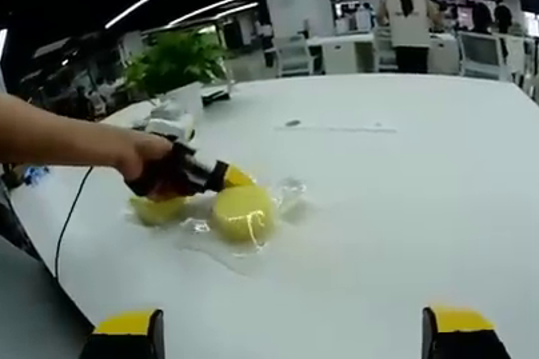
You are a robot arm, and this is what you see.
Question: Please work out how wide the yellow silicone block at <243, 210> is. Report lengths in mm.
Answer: 79 mm

